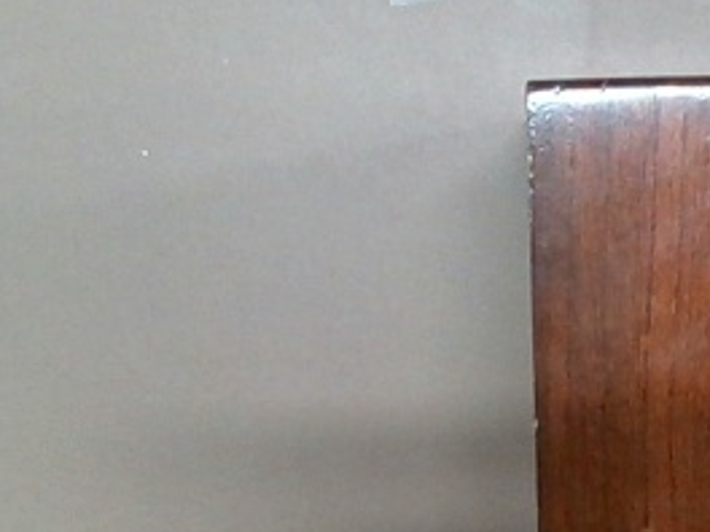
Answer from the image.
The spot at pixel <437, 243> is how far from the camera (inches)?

~21.6 inches.

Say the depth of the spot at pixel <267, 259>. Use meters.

~0.564 meters.

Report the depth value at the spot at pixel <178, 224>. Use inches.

~22.5 inches.

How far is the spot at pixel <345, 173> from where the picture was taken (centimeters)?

~55.4 centimeters.

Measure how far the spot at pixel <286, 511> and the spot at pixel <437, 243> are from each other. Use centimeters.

~16.7 centimeters.

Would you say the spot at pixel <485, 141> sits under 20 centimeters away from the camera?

Nope.

